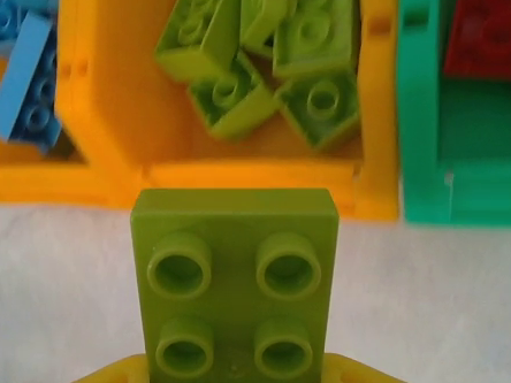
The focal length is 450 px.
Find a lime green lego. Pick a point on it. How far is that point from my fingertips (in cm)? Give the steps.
Where the fingertips would meet: at (234, 382), depth ≈ 9.3 cm
Lime green lego: at (234, 262), depth ≈ 7.4 cm
Forward = object depth − fingertip depth = 7.4 − 9.3 = -1.9 cm
Right of the fingertips ≈ 0.0 cm
Down from the fingertips ≈ -2.7 cm
Distance = √(forward² + right² + down²) = √((-1.9)² + 0.0² + (-2.7)²) = 3.3 cm
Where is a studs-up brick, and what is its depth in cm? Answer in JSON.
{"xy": [506, 8], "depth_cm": 15.8}
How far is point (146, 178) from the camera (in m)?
0.200
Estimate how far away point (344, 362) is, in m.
0.084
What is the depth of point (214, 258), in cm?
7.4
